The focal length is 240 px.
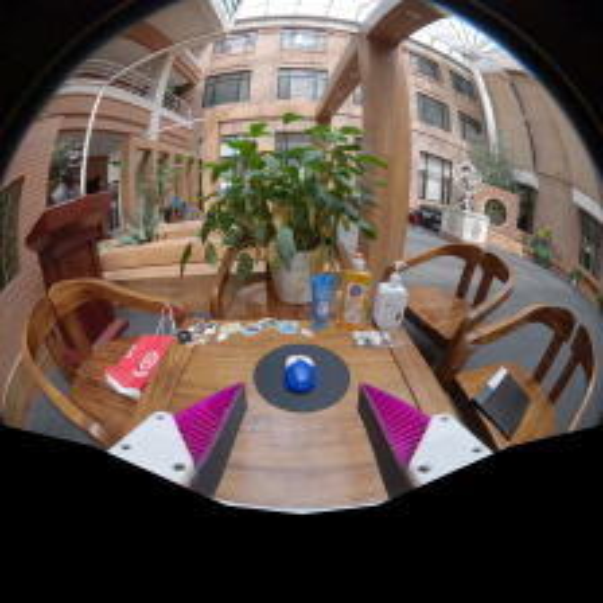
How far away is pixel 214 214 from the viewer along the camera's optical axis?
1025 millimetres

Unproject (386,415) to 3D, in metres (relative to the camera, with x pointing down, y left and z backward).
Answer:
(0.064, -0.047, -0.114)

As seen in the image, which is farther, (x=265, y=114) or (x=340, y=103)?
(x=265, y=114)

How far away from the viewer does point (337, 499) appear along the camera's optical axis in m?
0.254

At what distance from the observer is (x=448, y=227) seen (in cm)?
498.9

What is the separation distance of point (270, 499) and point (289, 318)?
2.599 ft

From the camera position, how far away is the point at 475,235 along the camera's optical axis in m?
4.486

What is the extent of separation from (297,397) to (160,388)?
1.013 ft

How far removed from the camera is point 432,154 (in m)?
5.518

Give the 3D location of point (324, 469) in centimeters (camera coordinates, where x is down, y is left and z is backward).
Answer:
(27.2, -3.6, -30.6)

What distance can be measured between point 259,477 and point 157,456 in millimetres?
313

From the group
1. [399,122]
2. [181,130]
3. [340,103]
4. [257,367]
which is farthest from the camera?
[181,130]

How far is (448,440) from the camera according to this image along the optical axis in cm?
7.3

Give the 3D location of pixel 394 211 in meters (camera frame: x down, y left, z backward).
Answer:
(-0.650, -0.670, -1.531)

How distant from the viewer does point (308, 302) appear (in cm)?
112.6

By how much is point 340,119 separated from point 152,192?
17.308 feet

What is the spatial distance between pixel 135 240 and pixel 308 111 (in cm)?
384.8

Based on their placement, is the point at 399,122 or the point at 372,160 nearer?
the point at 372,160

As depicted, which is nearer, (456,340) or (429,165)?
(456,340)

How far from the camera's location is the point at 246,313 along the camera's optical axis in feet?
3.564

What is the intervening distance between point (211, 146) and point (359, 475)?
5.008m

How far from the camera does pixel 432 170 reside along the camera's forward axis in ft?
19.151

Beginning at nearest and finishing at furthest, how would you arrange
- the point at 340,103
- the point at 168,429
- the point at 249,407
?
1. the point at 168,429
2. the point at 249,407
3. the point at 340,103
